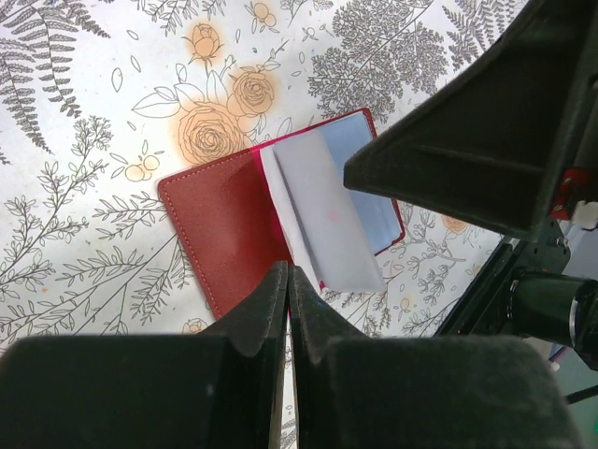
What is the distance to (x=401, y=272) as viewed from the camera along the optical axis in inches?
11.44

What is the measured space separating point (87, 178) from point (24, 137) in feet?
0.105

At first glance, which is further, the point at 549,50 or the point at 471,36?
the point at 471,36

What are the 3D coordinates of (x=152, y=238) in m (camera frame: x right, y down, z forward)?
(-0.077, 0.006, 0.202)

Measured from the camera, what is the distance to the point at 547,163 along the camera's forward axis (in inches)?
4.62

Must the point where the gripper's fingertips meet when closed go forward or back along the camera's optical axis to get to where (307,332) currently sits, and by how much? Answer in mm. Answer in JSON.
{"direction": "back", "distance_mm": 70}

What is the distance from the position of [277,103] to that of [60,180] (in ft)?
0.433

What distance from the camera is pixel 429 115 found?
0.457 feet

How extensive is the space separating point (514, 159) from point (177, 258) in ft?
0.558

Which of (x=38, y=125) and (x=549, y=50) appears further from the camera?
(x=38, y=125)

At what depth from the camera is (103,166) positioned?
190 mm

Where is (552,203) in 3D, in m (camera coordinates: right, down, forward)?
(0.090, -0.008, 0.125)

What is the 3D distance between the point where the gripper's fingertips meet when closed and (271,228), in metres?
0.087

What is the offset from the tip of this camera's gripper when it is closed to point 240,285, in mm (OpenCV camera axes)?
(-30, 18, 76)

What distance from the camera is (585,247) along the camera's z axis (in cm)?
43.2

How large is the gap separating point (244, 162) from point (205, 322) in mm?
99

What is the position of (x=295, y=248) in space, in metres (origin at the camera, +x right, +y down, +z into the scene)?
(0.002, 0.012, 0.218)

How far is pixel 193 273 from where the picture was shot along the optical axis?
8.42 inches

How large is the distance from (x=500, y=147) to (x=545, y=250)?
317mm

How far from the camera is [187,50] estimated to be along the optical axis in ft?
0.683

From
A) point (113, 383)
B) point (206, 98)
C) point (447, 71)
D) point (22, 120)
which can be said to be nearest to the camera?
point (113, 383)

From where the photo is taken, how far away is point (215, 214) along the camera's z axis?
0.217 meters

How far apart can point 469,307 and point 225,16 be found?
0.301 meters

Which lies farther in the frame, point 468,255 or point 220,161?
point 468,255

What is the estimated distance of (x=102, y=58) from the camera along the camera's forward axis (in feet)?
0.617

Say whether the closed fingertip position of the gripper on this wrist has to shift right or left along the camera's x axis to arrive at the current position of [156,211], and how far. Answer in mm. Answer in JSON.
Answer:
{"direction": "left", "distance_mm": 73}

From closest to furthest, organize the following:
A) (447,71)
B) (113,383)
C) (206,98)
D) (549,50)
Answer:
(113,383) < (549,50) < (206,98) < (447,71)
